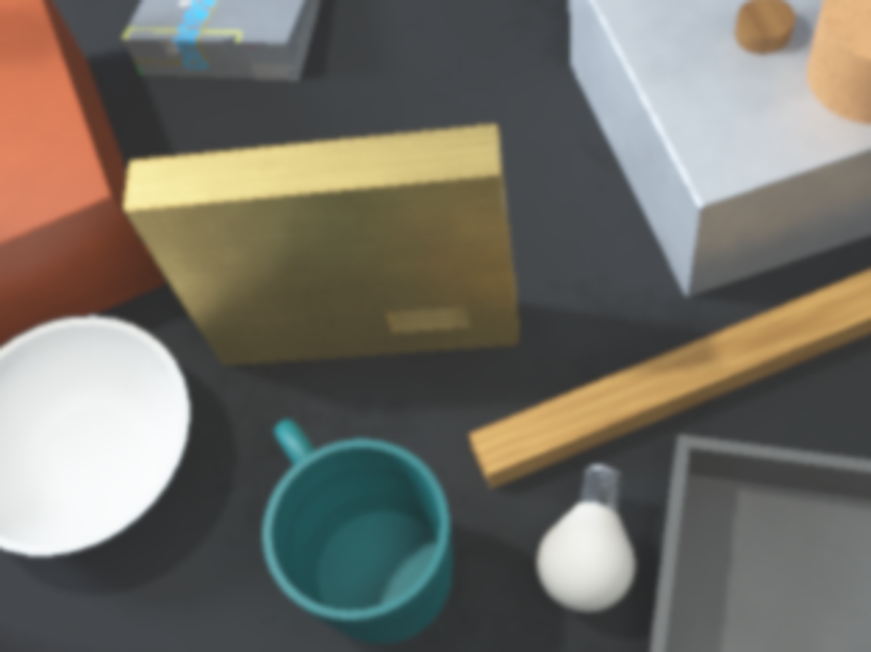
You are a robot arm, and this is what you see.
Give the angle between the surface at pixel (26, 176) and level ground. 0°
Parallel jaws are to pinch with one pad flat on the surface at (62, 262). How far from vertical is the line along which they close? 90°
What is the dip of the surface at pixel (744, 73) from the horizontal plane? 0°
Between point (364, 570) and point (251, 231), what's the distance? 0.151 m
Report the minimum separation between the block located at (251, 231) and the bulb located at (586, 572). 0.076 m
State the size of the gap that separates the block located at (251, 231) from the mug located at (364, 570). 0.051 m
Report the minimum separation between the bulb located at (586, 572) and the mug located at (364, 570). 0.035 m
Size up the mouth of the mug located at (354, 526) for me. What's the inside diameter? 0.065 m
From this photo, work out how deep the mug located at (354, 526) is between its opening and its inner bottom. 0.060 m
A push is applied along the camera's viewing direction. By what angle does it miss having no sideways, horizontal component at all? 30°
